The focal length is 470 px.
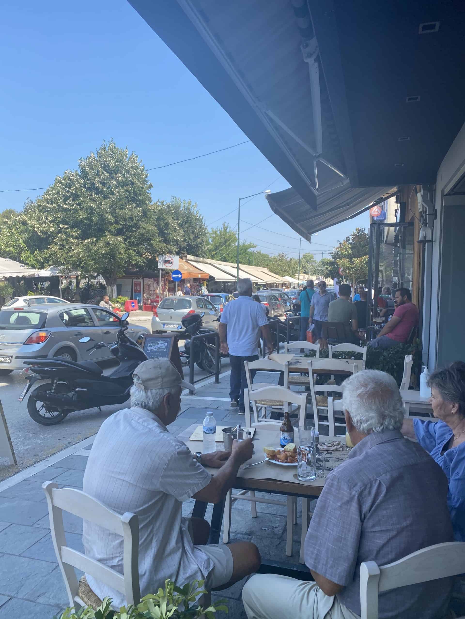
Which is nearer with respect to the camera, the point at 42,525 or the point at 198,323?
the point at 42,525

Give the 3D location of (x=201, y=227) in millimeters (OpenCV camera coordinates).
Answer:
(-2815, -7380, 42375)

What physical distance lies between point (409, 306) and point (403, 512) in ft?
19.7

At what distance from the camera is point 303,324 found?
13969 millimetres

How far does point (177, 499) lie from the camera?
6.80 feet

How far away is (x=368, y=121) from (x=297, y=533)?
11.6 feet

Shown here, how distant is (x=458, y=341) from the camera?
624 centimetres

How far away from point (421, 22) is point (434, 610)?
9.59 feet

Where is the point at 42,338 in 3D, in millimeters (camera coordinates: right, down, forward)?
(-3612, 544, 8953)

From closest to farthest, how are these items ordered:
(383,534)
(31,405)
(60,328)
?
1. (383,534)
2. (31,405)
3. (60,328)

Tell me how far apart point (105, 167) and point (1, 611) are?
29775 mm

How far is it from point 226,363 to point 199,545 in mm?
9710

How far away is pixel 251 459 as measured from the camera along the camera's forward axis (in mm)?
2828

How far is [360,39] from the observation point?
2.89 metres

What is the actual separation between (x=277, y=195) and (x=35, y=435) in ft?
16.2

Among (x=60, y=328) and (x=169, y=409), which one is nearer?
(x=169, y=409)

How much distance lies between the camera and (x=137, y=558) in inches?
66.6

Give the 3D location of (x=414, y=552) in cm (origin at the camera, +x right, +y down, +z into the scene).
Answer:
(57, 76, 147)

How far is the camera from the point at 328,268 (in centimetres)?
4416

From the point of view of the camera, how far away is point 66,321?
9.55 meters

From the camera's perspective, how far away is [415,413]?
16.3 feet

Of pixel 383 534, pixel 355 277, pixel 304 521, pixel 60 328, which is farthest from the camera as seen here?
pixel 355 277

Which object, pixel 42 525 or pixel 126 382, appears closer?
pixel 42 525
